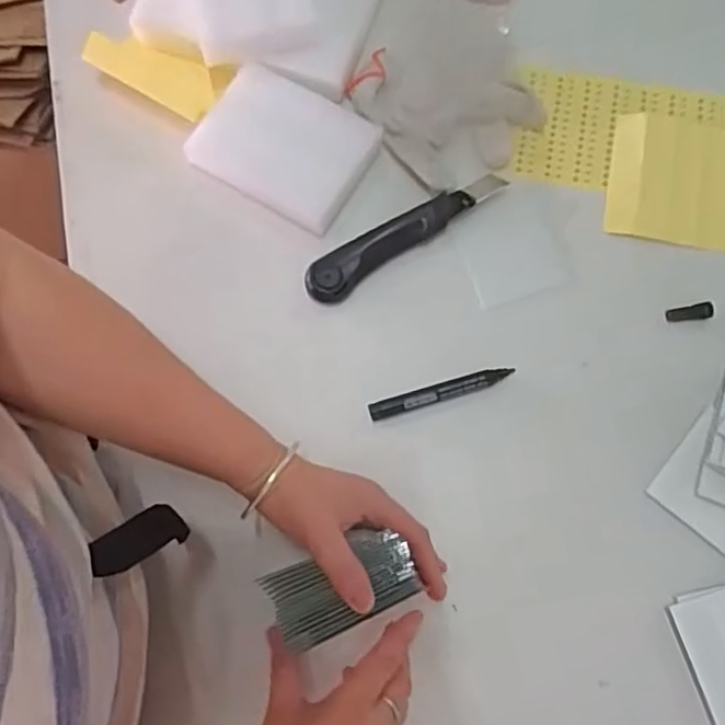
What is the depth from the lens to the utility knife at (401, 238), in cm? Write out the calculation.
Edge pixels: (313, 299), (491, 175)
Actual size across the line of sight ≈ 18.0 cm
Apparent size = √((491 - 313)² + (299 - 175)²) = 217 px
Focal length ≈ 650 px
Depth = focal length · actual size / apparent size = 650 · 18.0 / 217 = 53.9 cm
